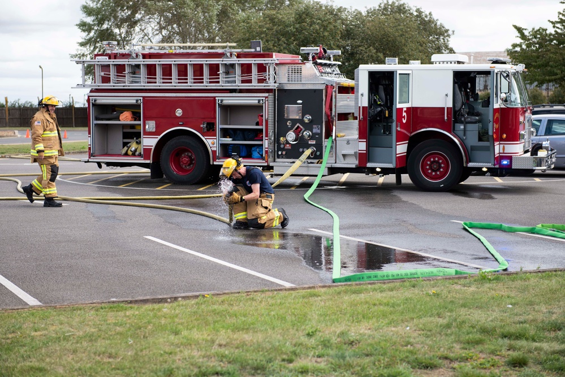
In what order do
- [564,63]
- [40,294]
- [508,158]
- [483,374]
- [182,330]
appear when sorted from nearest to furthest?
[483,374]
[182,330]
[40,294]
[508,158]
[564,63]

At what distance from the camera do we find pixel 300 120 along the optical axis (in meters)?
15.4

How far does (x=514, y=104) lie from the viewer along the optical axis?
14195 millimetres

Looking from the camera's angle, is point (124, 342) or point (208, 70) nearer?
point (124, 342)

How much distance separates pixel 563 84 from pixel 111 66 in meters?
20.2

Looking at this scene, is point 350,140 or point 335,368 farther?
point 350,140

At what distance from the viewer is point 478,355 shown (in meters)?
4.72

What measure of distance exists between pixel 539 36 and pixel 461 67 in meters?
17.4

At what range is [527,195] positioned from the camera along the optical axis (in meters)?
14.3

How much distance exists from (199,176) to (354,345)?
11.5 meters

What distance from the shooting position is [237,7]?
5331cm

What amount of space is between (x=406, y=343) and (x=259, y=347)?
1.01 metres

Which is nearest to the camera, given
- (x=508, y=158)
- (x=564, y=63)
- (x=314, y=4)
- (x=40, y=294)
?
(x=40, y=294)

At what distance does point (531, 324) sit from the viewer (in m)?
5.33

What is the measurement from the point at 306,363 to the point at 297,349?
0.85 feet

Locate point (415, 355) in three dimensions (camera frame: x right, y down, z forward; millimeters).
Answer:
(860, 1083, 4672)

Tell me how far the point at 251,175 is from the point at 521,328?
5875mm

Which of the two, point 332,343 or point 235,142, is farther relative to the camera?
point 235,142

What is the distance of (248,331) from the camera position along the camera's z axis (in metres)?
5.28

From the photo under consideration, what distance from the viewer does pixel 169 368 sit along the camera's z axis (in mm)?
4500

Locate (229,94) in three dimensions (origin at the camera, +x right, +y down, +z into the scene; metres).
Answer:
(-1.14, -2.05, 15.65)

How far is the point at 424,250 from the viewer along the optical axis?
8969mm

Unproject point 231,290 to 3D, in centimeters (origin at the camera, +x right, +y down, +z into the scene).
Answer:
(-49, 97, 684)
